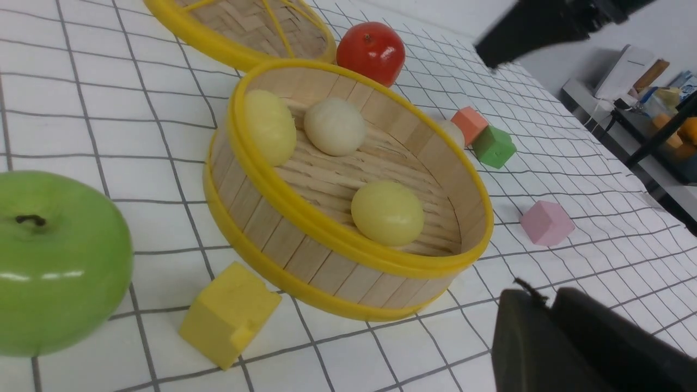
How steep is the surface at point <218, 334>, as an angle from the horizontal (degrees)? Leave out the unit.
88

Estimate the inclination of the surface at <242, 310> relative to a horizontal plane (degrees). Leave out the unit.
2

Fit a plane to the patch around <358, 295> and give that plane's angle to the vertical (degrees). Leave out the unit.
1

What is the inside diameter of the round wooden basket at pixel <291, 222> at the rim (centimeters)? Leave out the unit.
20.8

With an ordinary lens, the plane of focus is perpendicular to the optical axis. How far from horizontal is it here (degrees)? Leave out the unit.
54

